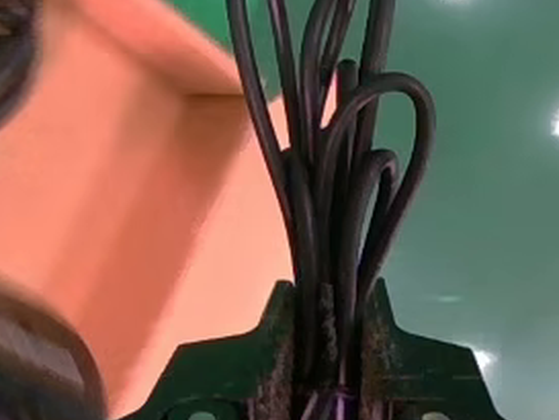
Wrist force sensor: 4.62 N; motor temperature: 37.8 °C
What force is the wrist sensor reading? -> 4.62 N
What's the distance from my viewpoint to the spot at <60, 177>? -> roughly 41.2cm
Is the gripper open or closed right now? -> The gripper is closed around a bundle of black cable.
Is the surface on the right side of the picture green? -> Yes, it's green.
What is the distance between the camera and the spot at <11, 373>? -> roughly 38.1cm
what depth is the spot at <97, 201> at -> roughly 42.8cm
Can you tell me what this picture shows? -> A dark gripper holds a looped bundle of black cable above a shiny green surface, with an orange box-like object on the left and blurry dark shapes at the left edge.
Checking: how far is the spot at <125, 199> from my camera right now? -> roughly 43.9cm
